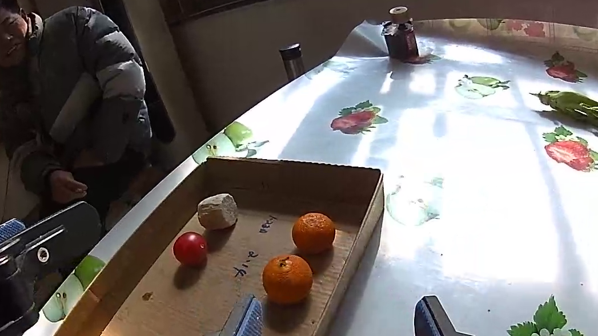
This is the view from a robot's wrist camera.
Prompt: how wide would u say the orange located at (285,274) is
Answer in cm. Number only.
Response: 3.5

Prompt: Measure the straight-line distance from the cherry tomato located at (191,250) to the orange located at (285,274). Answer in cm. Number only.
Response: 10.1

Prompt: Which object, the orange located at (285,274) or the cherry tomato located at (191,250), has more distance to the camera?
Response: cherry tomato

